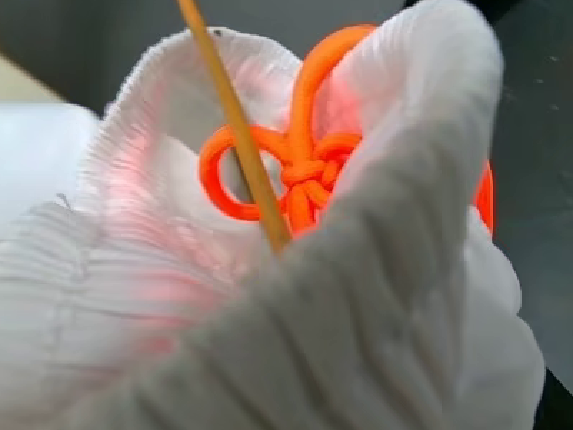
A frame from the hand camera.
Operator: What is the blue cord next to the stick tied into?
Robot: The cord is orange, tied into a looped knot.
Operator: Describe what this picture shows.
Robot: A close-up of bunched white fabric with ribbed, gathered edges, with a bright knotted cord and a thin stick among its folds, over a dark surface.
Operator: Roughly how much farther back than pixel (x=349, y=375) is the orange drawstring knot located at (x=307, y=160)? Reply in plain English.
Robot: Around 3.6 centimeters, I think.
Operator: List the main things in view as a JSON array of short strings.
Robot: ["white gathered fabric", "knotted orange cord", "thin tan stick", "dark grey surface"]
